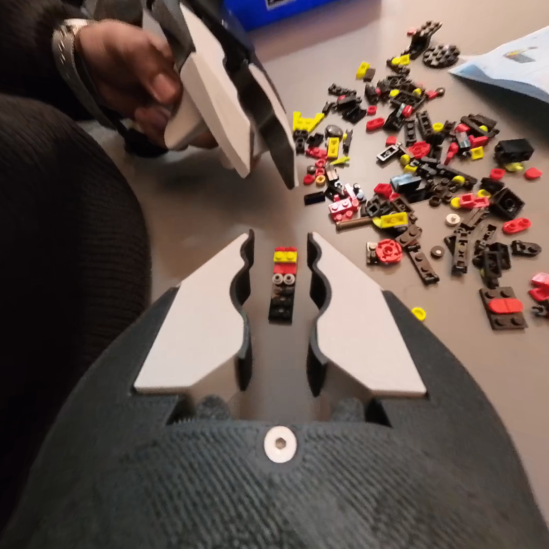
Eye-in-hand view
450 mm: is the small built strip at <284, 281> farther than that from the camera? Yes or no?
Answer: No
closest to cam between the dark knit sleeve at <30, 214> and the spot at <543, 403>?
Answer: The spot at <543, 403>
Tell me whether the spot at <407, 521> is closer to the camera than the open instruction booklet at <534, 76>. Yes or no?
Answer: Yes
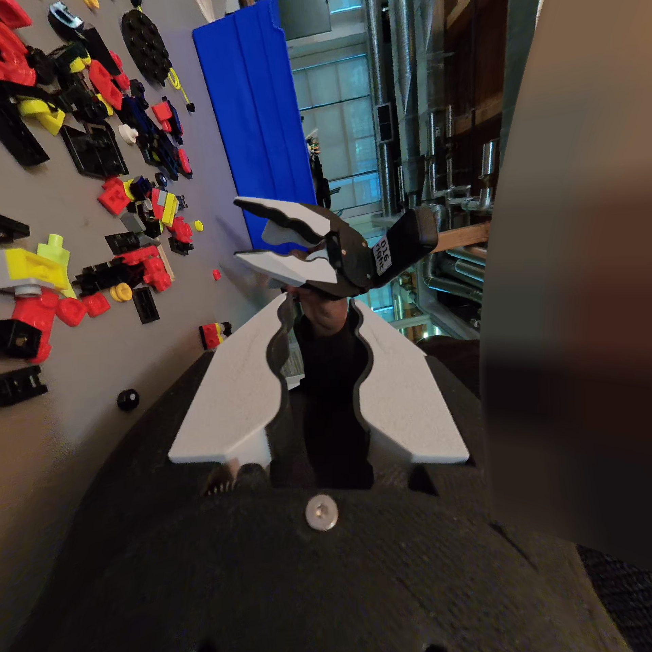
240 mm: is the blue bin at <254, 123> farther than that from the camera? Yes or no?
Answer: Yes
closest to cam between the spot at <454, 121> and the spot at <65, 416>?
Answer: The spot at <65, 416>
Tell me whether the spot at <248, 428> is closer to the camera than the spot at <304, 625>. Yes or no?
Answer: No
